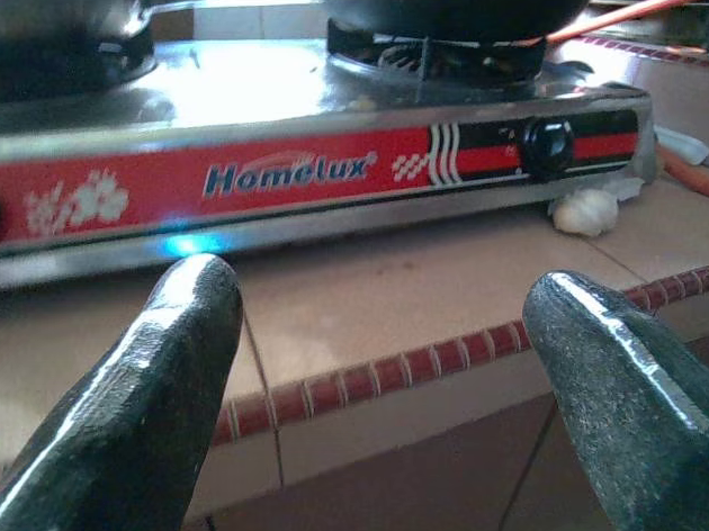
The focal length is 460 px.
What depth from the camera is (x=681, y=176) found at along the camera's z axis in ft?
1.546

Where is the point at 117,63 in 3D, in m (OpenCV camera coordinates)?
(-0.178, -0.152, 0.341)

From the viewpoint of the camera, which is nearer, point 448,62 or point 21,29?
point 21,29

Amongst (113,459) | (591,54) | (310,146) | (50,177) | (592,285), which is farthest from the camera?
(591,54)

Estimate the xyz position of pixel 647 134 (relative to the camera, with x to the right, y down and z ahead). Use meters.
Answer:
(0.269, -0.120, 0.411)

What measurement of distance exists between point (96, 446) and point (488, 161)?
34.0 cm

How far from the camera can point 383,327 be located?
0.278 m

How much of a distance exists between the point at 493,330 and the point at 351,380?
9.6 cm

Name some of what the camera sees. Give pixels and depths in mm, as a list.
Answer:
- dark wok [456,11]: 364 mm

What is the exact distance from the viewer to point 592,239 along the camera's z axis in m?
0.373

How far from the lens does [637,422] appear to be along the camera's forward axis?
0.065 metres

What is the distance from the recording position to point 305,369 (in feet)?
0.819

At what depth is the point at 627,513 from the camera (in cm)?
6.7

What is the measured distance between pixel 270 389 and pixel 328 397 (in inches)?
1.20

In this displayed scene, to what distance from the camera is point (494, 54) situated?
399 millimetres

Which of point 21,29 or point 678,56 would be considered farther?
point 678,56

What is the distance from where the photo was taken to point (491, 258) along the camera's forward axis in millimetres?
342

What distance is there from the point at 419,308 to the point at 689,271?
0.221 metres
